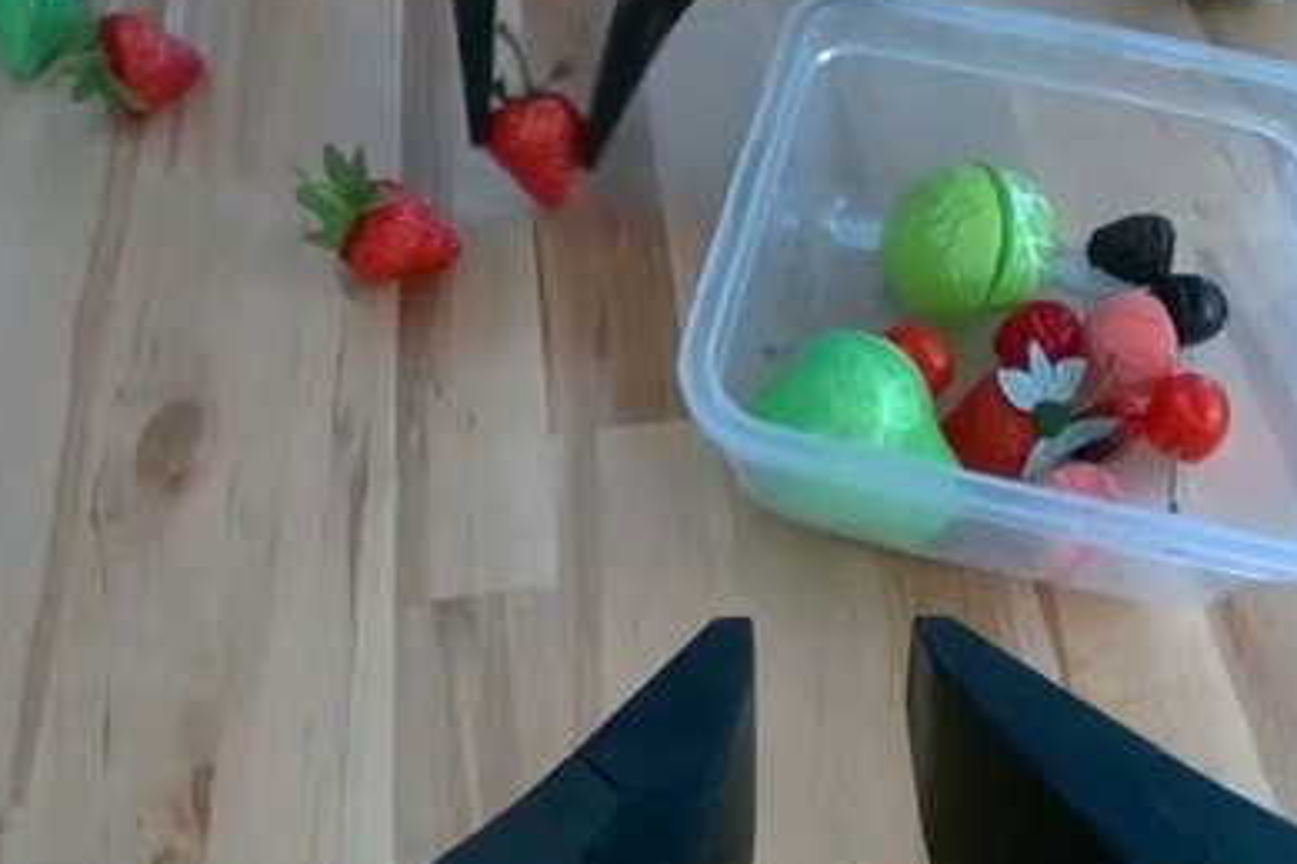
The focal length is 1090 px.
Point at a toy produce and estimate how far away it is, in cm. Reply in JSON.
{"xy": [971, 225], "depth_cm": 31.5}
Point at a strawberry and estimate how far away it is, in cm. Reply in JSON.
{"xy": [395, 241], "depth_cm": 32.9}
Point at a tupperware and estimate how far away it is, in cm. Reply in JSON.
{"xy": [1238, 108], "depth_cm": 33.7}
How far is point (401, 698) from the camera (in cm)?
27.4
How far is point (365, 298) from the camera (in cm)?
33.2
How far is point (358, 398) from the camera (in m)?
0.315
